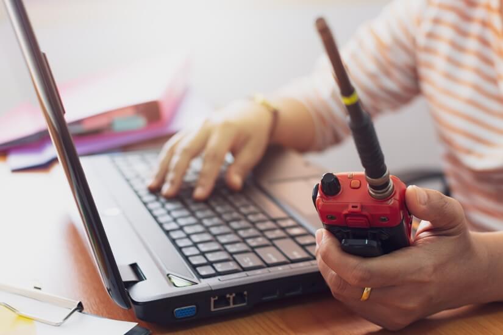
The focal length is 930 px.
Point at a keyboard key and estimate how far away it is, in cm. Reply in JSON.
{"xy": [291, 250], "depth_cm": 74.5}
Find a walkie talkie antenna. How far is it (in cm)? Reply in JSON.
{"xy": [358, 121], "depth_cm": 56.7}
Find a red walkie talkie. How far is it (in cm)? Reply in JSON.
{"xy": [360, 193], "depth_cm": 60.0}
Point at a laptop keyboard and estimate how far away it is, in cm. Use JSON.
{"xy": [219, 224], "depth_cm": 80.6}
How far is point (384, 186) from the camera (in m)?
0.591
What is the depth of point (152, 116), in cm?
111.9
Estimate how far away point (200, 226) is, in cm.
79.9
